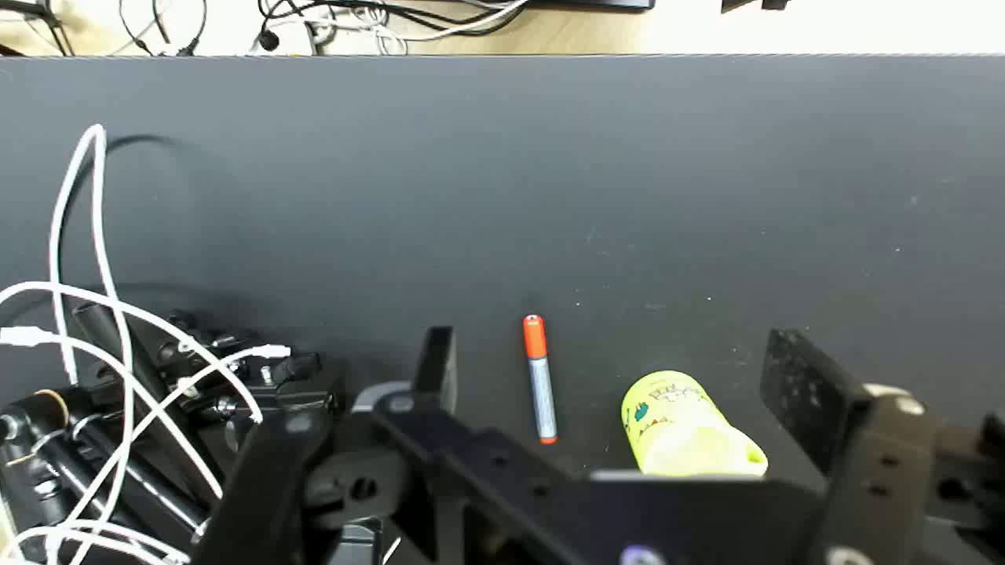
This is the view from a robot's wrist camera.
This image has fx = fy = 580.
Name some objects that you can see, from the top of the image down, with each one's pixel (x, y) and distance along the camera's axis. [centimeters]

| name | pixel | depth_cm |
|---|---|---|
| red and gray marker | [533, 325] | 52.0 |
| white cable | [18, 336] | 49.2 |
| white cable | [271, 351] | 51.5 |
| yellow cup | [673, 428] | 46.6 |

